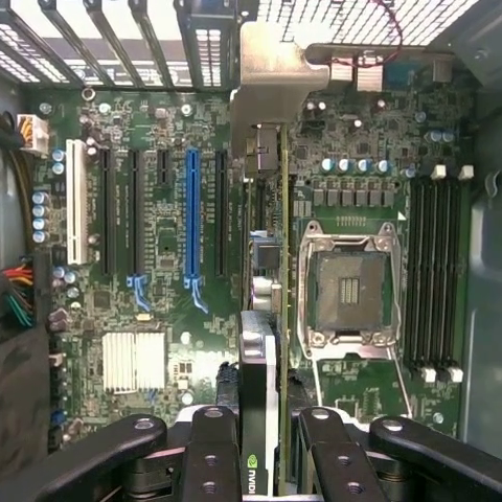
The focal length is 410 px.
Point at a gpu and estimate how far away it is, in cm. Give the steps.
Location: (259, 396)
Opposite edges: (240, 403), (278, 403)
Apparent span = 278 - 240 = 38 px
Physical span: about 1.2 cm
Depth = focal length * physical span / apparent span = 410 * 1.2 / 38 = 12.9 cm
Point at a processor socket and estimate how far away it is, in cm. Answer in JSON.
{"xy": [346, 289], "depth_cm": 30.6}
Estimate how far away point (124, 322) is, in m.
0.303
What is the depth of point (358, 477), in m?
0.077
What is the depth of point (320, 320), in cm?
30.6
